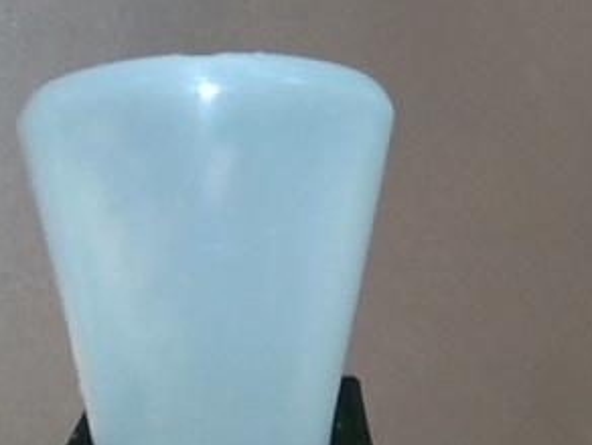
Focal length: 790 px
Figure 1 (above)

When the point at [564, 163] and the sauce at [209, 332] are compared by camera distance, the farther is the point at [564, 163].
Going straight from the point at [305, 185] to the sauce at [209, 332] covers 3cm.
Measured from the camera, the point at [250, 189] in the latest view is 12cm away.
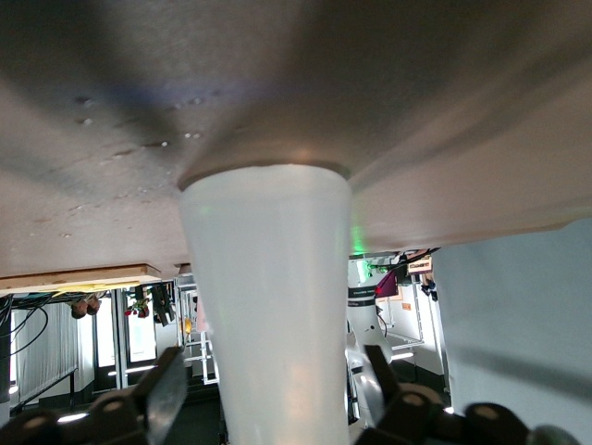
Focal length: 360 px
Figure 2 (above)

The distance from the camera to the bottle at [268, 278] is 13cm.
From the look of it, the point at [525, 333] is 158cm from the camera.
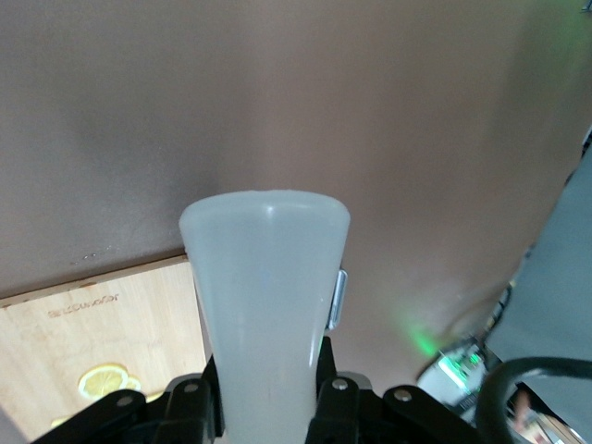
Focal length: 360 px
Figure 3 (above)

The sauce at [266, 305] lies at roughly 13cm from the camera.
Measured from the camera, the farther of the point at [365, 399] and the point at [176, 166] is the point at [176, 166].
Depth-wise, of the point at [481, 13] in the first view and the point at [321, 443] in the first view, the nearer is the point at [321, 443] in the first view.
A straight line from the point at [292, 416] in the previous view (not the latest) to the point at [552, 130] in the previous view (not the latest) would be 14cm long.
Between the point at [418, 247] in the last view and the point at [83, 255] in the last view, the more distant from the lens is the point at [418, 247] in the last view.
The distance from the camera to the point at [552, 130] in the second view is 12cm.
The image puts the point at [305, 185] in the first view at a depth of 13cm.
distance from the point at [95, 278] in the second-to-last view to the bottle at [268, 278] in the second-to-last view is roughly 46cm
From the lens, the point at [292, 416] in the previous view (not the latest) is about 14cm away.
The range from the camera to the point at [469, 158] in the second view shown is 14cm.
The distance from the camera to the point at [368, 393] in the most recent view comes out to 12cm.
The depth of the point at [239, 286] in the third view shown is 13cm.
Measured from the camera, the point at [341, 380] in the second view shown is 15cm away.
